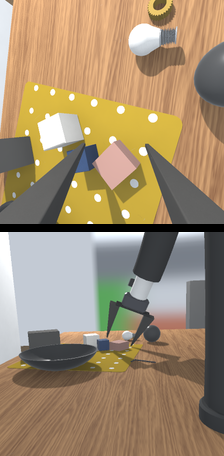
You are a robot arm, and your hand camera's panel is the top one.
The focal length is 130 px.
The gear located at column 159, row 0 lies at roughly 17 centimetres from the camera.
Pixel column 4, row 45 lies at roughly 48 centimetres from the camera.
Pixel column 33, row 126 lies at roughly 25 centimetres from the camera.
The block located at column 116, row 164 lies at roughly 15 centimetres from the camera.
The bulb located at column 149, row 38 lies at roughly 15 centimetres from the camera.
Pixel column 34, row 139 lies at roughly 25 centimetres from the camera.
